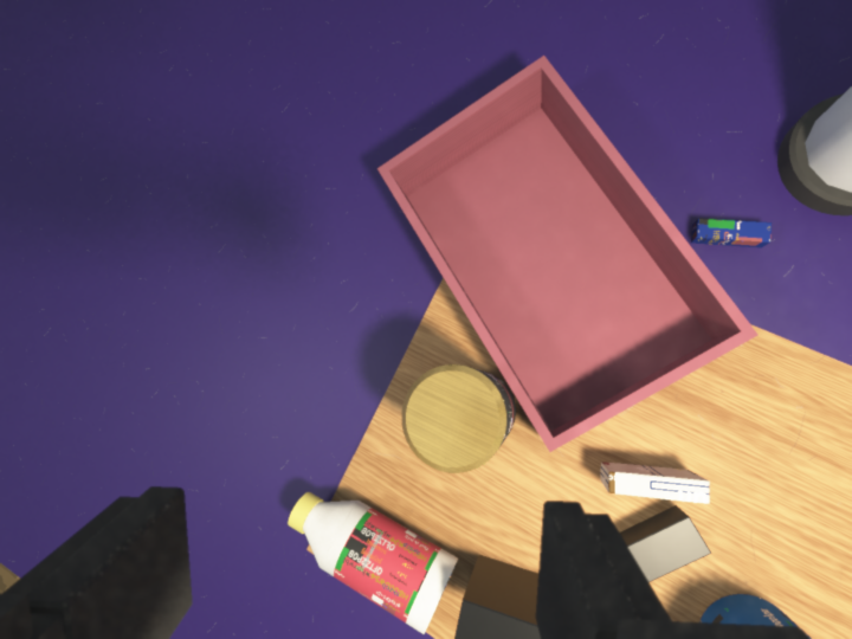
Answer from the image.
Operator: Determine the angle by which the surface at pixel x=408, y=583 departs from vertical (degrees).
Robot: 76°.
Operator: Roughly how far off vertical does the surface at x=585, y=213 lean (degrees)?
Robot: 90°.
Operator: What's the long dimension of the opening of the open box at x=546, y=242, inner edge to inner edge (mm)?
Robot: 241 mm.
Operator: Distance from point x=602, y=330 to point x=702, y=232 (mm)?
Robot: 107 mm.
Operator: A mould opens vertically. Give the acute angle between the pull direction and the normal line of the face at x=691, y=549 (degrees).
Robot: 0°.
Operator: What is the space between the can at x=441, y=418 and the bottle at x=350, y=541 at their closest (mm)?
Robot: 75 mm.
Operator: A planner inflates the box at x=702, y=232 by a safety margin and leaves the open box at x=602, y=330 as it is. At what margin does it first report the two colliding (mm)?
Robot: 27 mm.
